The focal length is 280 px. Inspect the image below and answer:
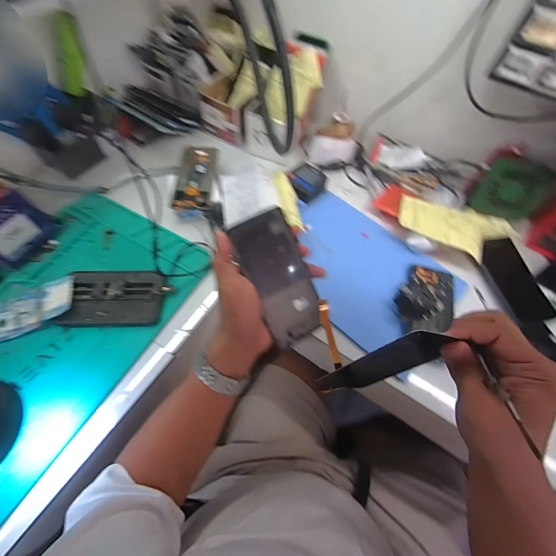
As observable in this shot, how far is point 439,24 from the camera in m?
0.468

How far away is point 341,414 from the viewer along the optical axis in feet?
3.388

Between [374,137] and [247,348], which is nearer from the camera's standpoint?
[247,348]

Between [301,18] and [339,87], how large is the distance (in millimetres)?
148

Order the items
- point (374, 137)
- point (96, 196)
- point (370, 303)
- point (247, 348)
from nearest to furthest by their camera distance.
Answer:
point (247, 348) < point (370, 303) < point (96, 196) < point (374, 137)

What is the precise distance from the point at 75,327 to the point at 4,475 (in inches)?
7.07

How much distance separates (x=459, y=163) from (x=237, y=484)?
2.279 ft

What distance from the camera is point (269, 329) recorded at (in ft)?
1.086

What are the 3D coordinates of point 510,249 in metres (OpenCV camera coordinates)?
(0.438, -0.055, 0.532)

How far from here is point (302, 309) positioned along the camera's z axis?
0.343 metres

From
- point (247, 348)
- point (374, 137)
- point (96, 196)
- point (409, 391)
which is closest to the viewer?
point (247, 348)

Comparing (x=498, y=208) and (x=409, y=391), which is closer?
(x=409, y=391)

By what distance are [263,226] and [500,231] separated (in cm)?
48.6

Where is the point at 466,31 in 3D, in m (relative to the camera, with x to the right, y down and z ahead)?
(0.279, -0.364, 0.417)

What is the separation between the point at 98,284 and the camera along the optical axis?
1.406 feet

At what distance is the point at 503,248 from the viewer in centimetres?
53.8

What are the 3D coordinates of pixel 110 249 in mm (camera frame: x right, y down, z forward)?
(-289, -49, 486)

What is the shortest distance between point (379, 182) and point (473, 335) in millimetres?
442

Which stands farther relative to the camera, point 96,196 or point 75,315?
point 96,196

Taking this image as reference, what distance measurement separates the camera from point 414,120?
572 millimetres

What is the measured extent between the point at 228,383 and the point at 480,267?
1.505ft

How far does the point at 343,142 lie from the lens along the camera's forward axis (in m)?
0.583

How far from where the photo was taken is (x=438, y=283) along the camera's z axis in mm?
477
